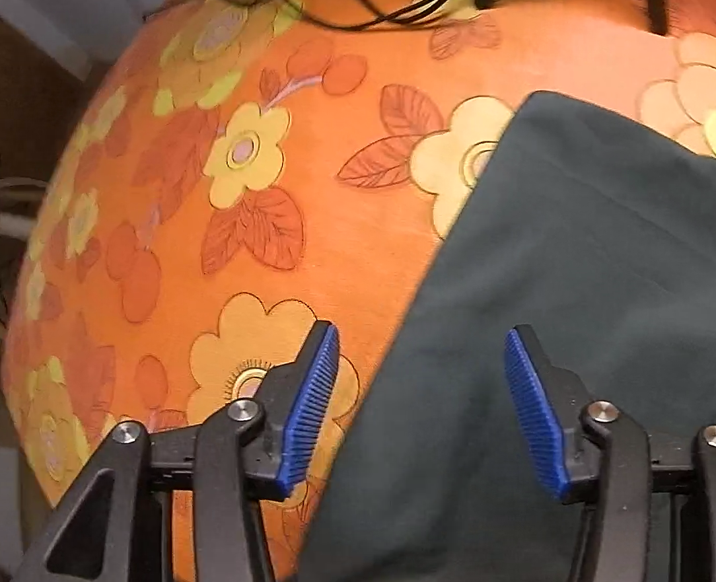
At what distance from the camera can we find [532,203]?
150 mm

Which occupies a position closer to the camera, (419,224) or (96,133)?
(419,224)

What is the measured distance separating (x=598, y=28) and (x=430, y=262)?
15.7 centimetres

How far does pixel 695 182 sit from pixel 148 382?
305 millimetres

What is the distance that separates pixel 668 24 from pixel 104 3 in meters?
1.149

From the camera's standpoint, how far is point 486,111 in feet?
0.555

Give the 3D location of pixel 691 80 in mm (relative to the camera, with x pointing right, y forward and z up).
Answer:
(164, 129, 100)

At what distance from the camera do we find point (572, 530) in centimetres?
11.9

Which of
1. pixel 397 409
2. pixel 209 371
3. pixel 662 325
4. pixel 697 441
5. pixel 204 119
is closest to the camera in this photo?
pixel 697 441

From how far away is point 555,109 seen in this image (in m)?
0.148

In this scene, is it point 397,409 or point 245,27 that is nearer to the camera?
point 397,409

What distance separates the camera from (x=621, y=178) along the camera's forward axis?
0.134m

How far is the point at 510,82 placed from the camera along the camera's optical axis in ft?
0.548

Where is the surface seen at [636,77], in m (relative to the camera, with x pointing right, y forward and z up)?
(0.134, 0.142, 0.101)

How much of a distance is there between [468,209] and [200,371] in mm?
161

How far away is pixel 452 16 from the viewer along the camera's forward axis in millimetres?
187

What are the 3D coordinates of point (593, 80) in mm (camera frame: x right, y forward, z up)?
(112, 151, 99)

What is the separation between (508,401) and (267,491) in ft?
0.335

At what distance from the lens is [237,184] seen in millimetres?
221

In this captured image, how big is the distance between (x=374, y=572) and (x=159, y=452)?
0.119m

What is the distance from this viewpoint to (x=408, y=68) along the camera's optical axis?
0.191 m

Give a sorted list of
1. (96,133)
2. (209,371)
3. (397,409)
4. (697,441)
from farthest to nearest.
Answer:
1. (96,133)
2. (209,371)
3. (397,409)
4. (697,441)
